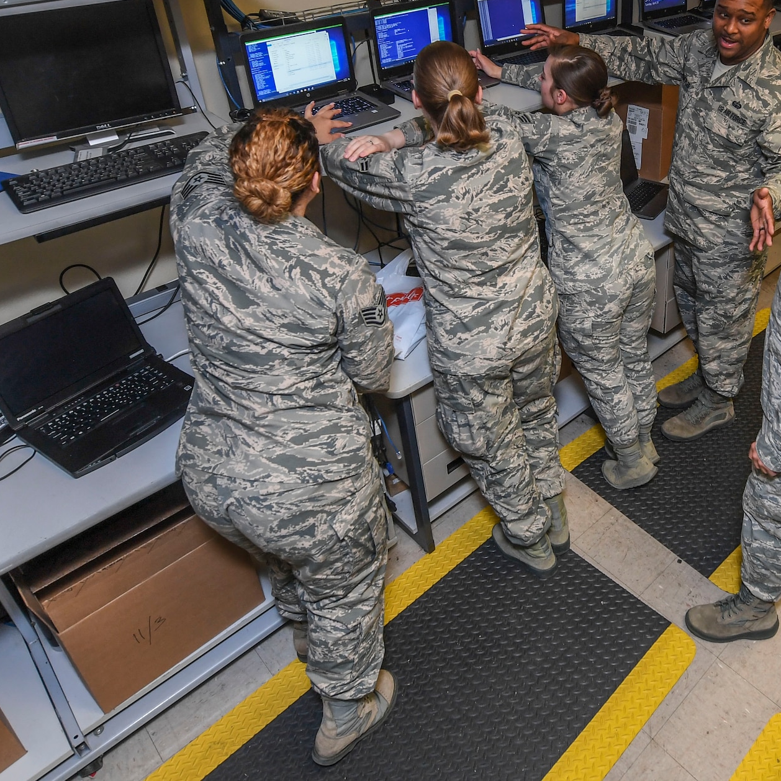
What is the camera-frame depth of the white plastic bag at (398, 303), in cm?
234.6
